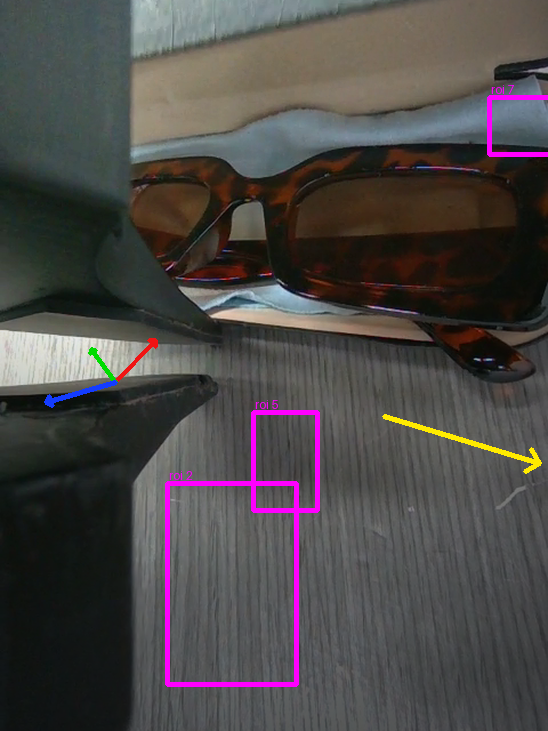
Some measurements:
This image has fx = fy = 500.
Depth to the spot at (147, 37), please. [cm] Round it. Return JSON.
{"result_cm": 11}

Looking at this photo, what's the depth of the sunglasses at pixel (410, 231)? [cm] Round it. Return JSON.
{"result_cm": 12}

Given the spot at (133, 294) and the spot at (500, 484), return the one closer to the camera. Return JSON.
{"result": "spot at (133, 294)"}

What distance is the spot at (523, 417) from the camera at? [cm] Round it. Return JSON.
{"result_cm": 11}

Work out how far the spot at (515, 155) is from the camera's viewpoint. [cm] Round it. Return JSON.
{"result_cm": 12}

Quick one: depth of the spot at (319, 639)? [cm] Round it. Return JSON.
{"result_cm": 12}

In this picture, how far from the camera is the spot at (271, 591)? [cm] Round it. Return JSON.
{"result_cm": 12}

